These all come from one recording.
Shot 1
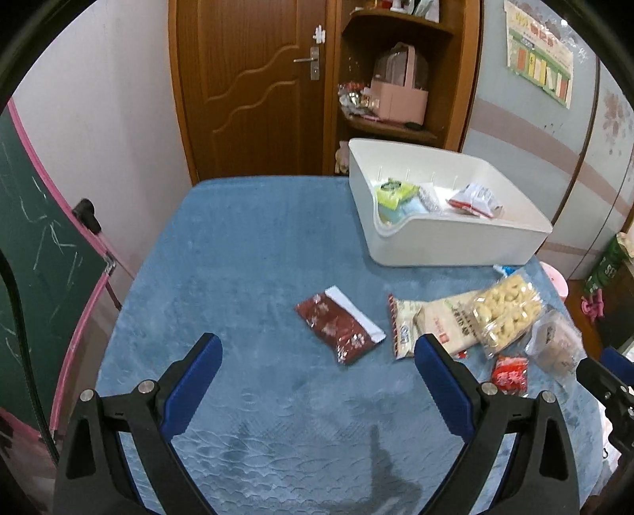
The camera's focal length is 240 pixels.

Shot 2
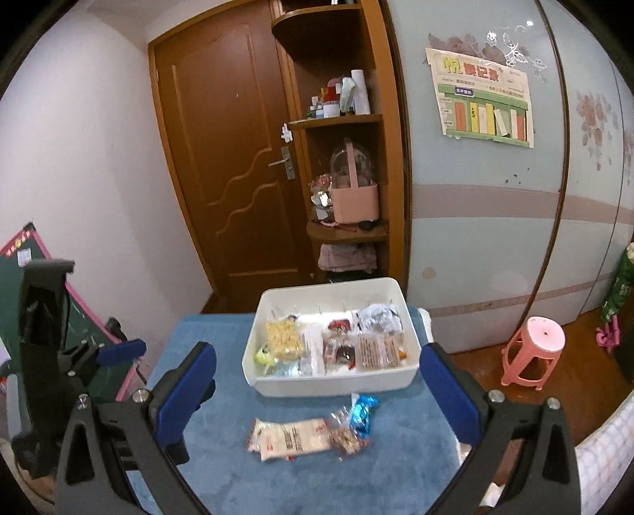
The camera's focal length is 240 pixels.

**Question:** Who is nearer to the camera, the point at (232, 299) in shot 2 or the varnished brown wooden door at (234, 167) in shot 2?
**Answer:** varnished brown wooden door at (234, 167) in shot 2

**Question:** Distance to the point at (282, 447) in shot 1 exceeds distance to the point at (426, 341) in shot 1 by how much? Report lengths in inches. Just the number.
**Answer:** 2.2

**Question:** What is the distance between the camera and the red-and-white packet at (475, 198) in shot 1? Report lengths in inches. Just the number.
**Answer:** 13.4

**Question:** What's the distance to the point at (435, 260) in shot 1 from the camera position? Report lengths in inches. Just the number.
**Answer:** 11.0

